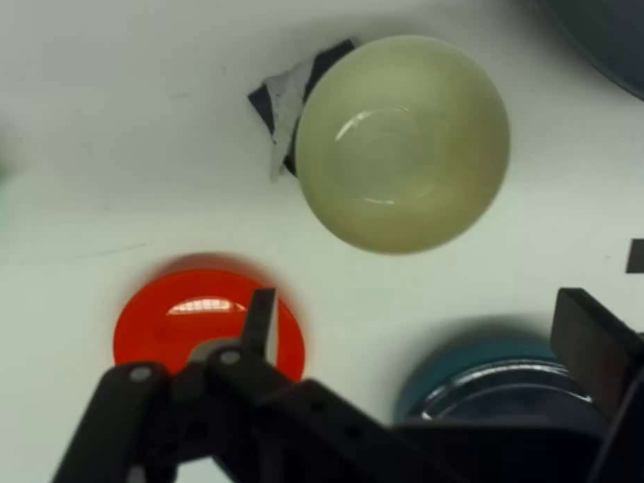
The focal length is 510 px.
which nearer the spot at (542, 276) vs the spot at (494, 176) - The spot at (494, 176)
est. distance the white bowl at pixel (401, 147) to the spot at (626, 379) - 13 centimetres
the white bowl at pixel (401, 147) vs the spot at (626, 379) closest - The spot at (626, 379)
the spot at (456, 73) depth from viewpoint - 20 centimetres
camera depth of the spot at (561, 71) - 22 centimetres
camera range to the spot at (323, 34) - 22 centimetres
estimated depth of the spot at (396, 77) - 21 centimetres
